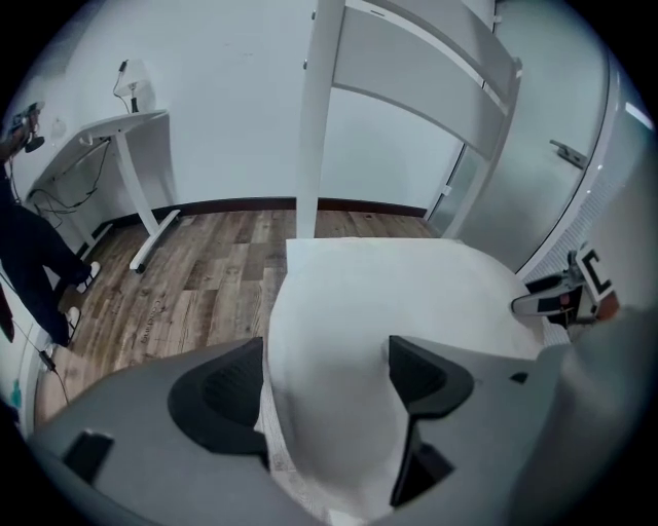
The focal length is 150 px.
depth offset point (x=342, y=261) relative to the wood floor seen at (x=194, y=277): -51.1 cm.
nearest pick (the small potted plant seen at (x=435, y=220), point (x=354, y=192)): Not in this picture.
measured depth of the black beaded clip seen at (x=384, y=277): Not in view.
